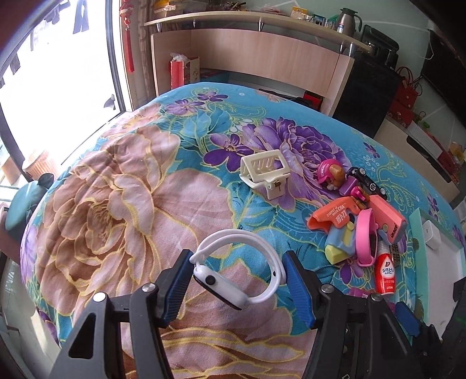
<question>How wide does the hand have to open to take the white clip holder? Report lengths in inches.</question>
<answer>2.2</answer>
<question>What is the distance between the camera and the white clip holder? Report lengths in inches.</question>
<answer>7.5</answer>
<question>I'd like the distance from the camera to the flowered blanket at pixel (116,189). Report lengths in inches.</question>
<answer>6.7</answer>
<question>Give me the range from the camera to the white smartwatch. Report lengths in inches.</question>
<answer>5.8</answer>
